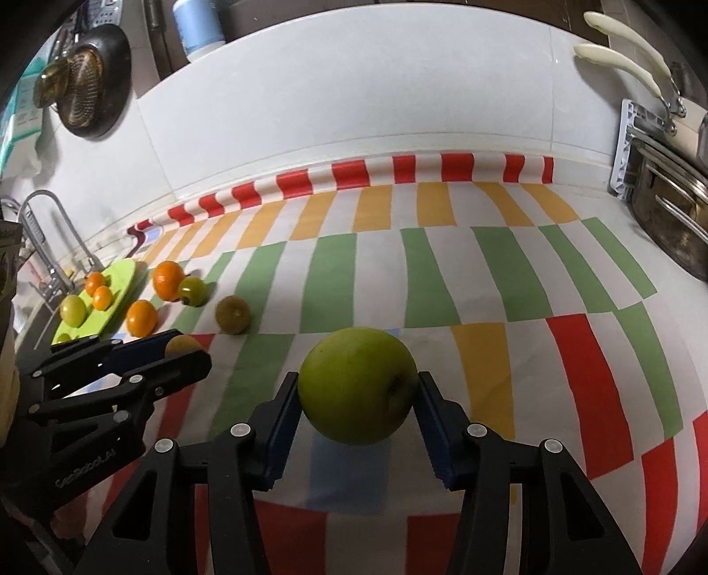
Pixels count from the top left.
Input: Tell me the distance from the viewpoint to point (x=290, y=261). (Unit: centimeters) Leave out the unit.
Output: 24.1
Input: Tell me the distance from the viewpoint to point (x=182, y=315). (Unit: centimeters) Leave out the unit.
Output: 21.8
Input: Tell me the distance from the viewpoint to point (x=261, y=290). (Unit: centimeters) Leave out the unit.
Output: 22.1
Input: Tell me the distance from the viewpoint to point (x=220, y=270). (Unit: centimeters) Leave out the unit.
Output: 25.7
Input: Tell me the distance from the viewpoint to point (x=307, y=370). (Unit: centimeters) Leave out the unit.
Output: 9.9
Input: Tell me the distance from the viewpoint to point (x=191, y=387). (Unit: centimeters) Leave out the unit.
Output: 16.2
